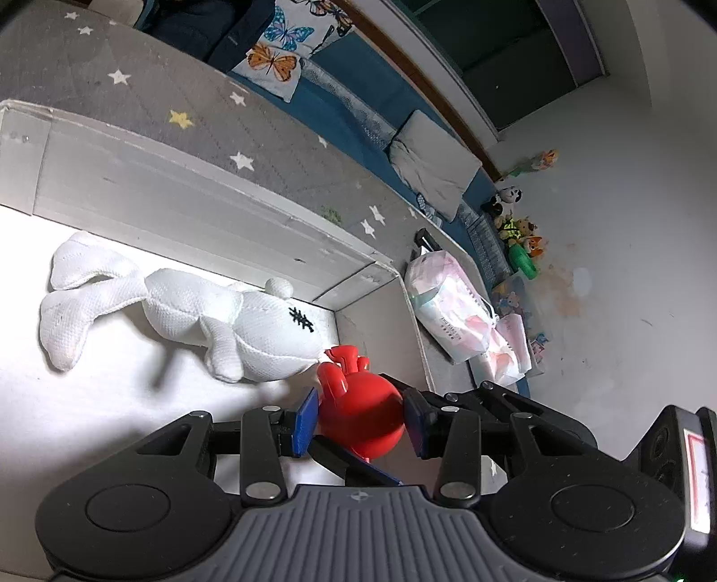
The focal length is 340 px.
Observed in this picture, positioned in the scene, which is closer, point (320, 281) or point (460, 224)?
point (320, 281)

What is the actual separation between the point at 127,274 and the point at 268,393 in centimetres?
10.9

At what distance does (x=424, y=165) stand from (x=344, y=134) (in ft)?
1.911

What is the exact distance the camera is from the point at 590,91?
6.345ft

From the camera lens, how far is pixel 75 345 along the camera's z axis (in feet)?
0.334

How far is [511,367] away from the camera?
436mm

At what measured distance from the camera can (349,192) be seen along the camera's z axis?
1.331ft

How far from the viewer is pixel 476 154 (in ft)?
7.743

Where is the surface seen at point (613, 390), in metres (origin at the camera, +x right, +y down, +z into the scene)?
(1.551, 0.460, 1.572)

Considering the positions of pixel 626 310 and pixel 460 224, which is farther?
pixel 460 224

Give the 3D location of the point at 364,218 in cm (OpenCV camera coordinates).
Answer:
(0.5, -12.0, 40.4)

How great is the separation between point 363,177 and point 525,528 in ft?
1.581

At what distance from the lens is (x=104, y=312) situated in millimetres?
117

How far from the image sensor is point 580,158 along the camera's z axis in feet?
6.465

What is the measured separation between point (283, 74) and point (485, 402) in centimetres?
138.3

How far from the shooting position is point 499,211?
2237 millimetres

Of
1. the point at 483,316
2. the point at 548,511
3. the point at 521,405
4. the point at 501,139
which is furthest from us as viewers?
the point at 501,139

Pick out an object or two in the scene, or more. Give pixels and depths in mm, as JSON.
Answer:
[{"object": "round red toy", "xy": [353, 394], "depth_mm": 155}, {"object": "butterfly cushion", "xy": [278, 57], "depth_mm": 994}, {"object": "white plush animal", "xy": [188, 308], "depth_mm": 141}, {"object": "open white box", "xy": [179, 210], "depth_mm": 149}]
